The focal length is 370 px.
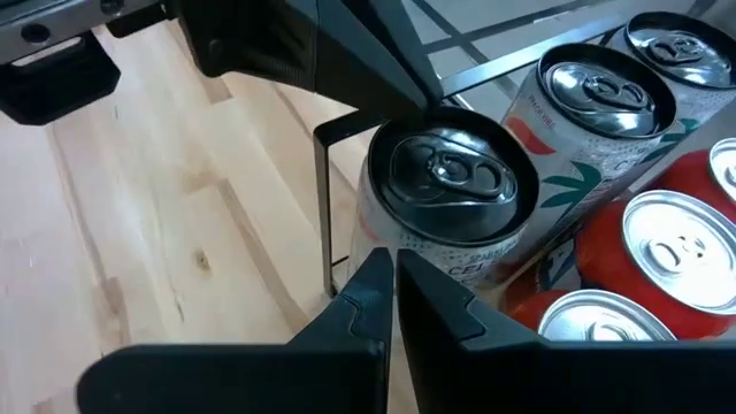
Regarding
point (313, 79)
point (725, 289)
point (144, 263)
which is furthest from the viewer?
point (144, 263)

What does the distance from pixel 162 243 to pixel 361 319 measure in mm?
293

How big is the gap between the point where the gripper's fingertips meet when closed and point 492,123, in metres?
0.058

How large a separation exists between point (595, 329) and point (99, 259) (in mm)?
335

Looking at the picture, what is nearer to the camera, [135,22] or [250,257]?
[135,22]

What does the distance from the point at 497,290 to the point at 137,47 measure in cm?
46.3

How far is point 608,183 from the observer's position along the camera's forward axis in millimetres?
153

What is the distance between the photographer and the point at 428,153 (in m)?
0.121

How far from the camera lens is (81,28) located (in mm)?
104

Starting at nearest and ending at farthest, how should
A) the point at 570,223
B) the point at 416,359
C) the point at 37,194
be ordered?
the point at 416,359, the point at 570,223, the point at 37,194

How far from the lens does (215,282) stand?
0.292 meters

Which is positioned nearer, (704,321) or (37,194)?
(704,321)

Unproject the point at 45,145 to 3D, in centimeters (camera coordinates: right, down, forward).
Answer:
(-30.2, -5.5, 34.7)

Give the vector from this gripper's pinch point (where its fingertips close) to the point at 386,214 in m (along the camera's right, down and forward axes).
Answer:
(-0.004, -0.015, 0.002)

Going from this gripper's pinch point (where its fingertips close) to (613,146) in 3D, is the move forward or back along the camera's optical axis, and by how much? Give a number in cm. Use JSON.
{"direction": "forward", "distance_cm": 2.4}

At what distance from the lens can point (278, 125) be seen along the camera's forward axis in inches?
15.05

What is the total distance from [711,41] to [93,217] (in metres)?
0.422

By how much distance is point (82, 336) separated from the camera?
26.3cm

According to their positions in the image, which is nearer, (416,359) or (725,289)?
(416,359)

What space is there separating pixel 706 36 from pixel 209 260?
0.336 m

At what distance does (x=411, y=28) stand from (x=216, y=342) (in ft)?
0.827

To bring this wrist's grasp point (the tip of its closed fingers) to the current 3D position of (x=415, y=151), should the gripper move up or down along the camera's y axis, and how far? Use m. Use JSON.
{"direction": "up", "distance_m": 0.036}

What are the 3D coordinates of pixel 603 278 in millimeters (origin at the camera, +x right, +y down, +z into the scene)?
(98, 31, 152)

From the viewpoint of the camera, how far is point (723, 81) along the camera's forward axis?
0.154 metres

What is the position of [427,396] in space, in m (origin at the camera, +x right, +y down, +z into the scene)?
(0.013, 0.039, 0.075)

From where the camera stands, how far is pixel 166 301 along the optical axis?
0.281m

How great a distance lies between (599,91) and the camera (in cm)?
14.4
